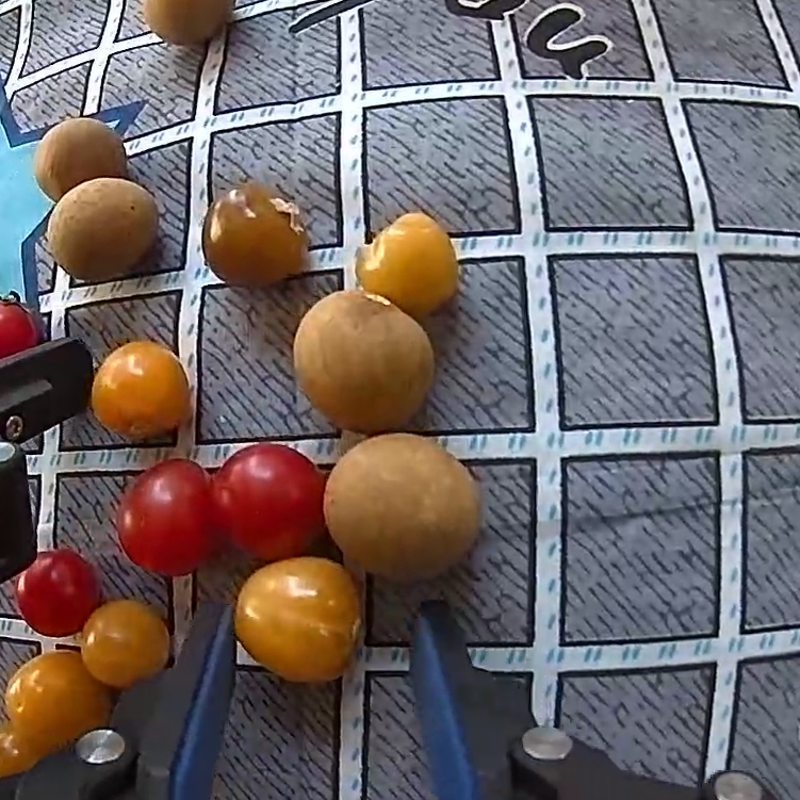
In reality, the brown round fruit @ x=403, y=511 is 28mm wide.
